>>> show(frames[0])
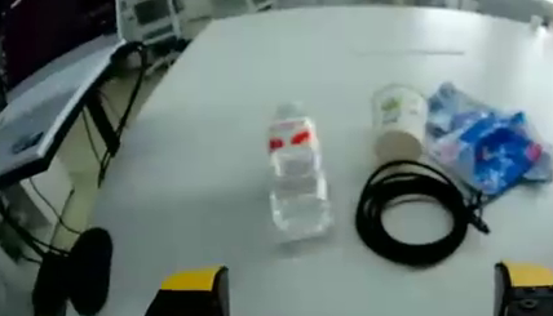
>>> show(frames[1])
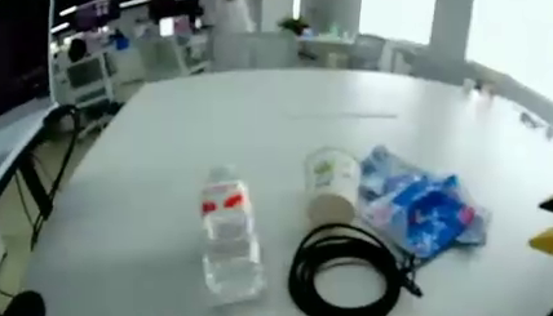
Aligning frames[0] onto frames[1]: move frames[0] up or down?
down
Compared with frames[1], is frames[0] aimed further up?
no
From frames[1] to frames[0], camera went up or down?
down
